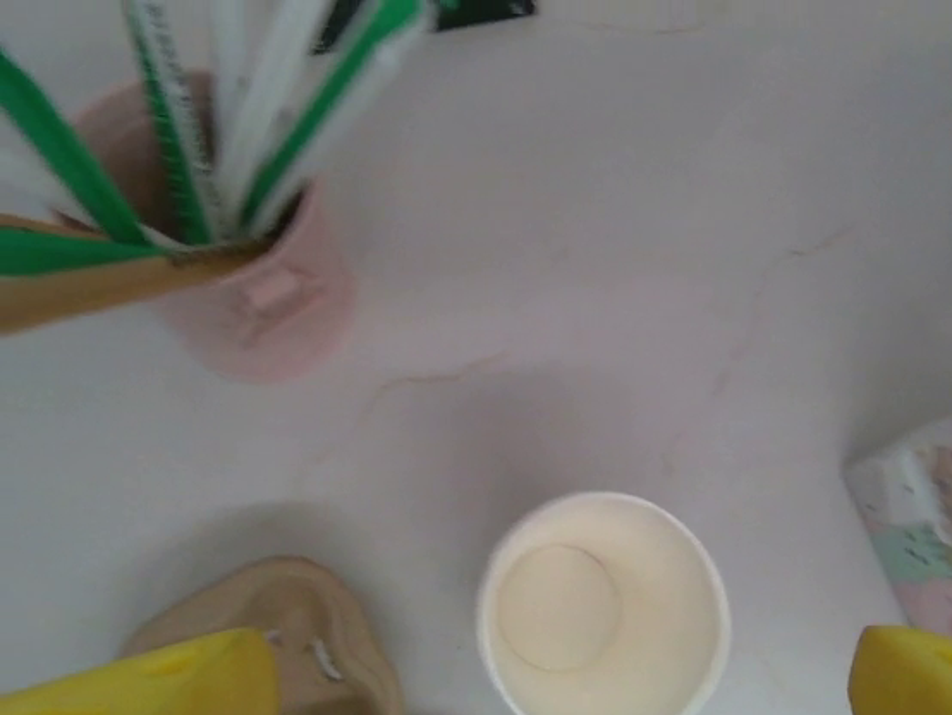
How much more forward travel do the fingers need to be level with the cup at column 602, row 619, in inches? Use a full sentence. For the fingertips to be even with the cup at column 602, row 619, the arm must advance 7.4 inches.
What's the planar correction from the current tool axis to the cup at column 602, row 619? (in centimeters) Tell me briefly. It's 2.3 centimeters to the right and 16.7 centimeters down.
